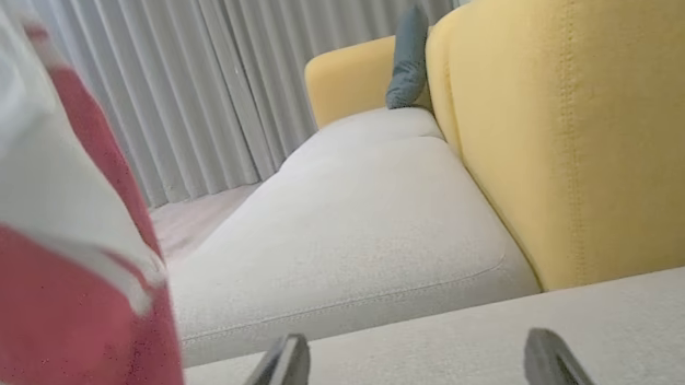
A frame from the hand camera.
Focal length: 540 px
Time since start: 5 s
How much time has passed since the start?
5 seconds have passed since the start.
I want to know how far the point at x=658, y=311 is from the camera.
35.2 cm
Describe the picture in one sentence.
A gripper's view shows a yellow and light grey sofa with a dark cushion at its far end, grey curtains behind it, and a red-and-white cloth item close on the left.
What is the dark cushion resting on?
The dark cushion is resting on the sofa's light grey seat.
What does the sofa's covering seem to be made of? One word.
Fabric
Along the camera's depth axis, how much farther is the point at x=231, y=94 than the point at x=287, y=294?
319.2 cm
